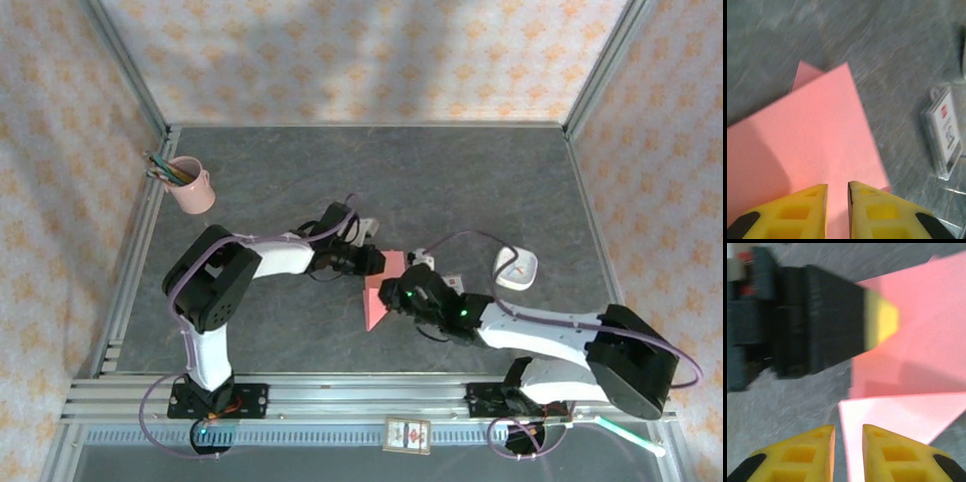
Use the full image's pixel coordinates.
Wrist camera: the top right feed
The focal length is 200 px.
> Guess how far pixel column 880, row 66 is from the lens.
about 0.150 meters
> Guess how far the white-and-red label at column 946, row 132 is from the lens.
about 0.213 meters
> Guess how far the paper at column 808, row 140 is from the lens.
about 0.105 meters
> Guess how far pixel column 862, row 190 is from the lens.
about 0.081 meters
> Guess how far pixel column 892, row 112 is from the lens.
about 0.163 meters
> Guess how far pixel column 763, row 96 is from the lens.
about 0.089 meters
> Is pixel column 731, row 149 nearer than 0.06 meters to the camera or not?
no
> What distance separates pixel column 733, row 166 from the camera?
about 0.079 meters
